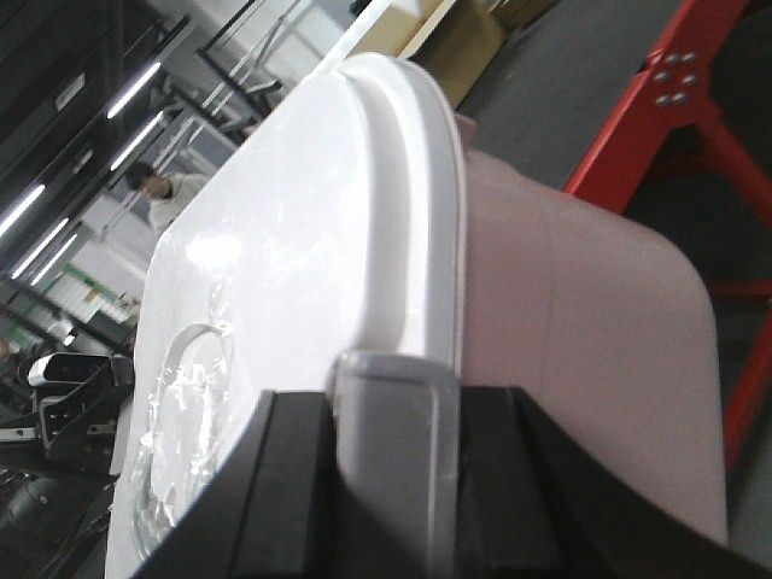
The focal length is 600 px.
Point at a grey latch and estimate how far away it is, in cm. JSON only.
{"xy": [396, 398], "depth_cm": 10.0}
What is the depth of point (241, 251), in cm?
20.1
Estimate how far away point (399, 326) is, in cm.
12.5
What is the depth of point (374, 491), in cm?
9.1
